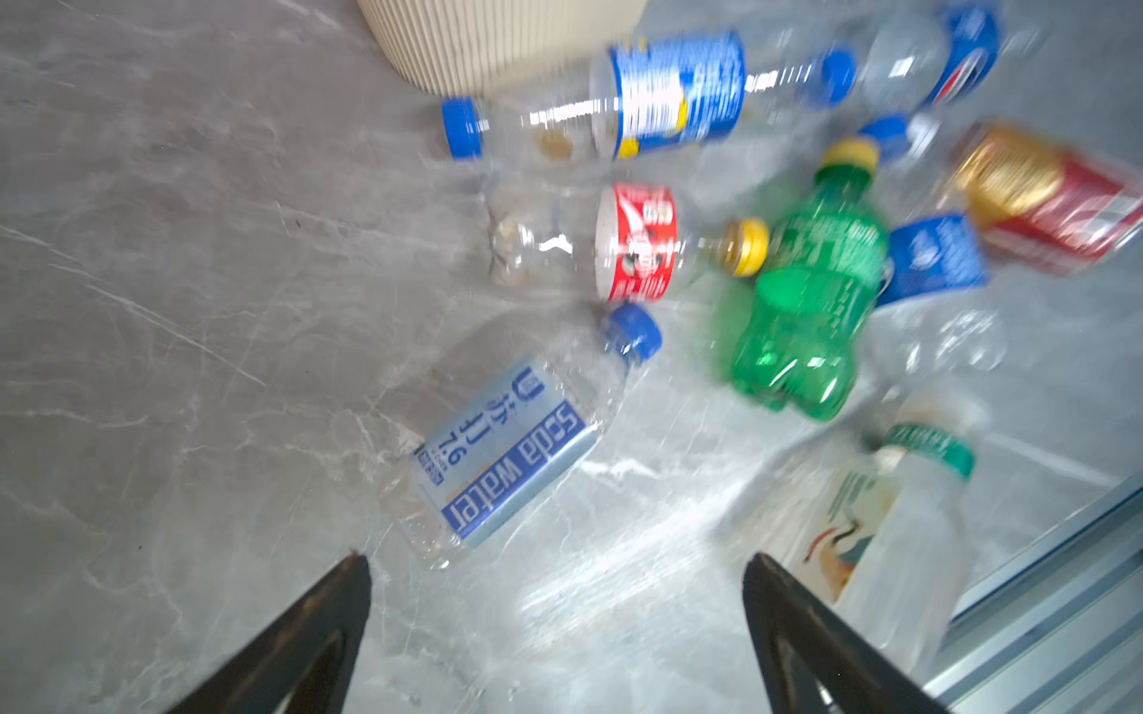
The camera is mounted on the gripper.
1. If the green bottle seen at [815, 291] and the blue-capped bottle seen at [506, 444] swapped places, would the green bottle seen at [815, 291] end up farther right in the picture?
no
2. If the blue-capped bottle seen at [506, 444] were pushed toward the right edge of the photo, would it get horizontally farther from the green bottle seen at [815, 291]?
no
